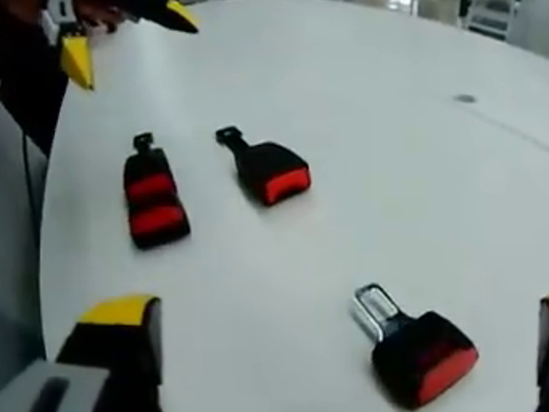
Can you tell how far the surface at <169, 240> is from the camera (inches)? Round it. 11 in.
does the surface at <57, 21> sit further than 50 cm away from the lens No.
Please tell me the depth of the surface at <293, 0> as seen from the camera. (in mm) 1402 mm.
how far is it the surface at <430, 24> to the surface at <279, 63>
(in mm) 701 mm.
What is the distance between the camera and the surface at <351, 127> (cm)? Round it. 41 cm.
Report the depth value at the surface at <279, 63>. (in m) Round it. 0.63 m.
